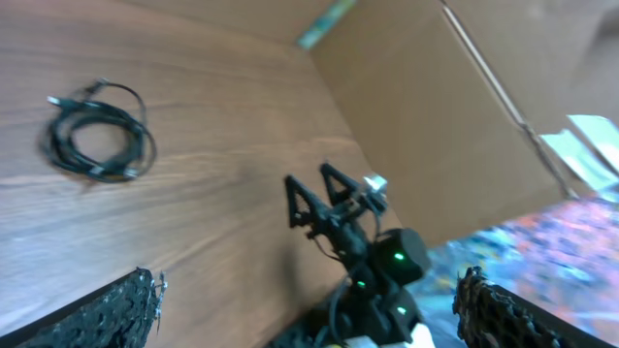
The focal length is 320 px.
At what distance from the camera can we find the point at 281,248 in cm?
65.3

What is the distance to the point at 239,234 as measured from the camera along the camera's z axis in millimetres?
598

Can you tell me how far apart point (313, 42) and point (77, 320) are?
3.869 feet

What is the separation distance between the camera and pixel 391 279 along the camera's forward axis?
1.497ft

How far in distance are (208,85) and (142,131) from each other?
222 mm

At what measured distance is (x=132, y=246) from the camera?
461mm

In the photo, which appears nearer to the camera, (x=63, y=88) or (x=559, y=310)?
(x=63, y=88)

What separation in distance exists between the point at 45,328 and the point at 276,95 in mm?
871

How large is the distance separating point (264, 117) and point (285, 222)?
0.28m

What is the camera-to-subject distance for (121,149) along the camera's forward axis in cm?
51.6

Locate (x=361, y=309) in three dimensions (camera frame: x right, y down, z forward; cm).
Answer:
(7.8, 20.4, 47.1)

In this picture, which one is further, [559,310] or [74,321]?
[559,310]

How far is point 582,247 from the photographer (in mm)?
795

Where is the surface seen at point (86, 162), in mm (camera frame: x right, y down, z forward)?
(-332, -17, 467)

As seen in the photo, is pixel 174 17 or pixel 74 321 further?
pixel 174 17

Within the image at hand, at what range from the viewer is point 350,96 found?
1.08 metres

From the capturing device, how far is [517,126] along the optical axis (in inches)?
31.94
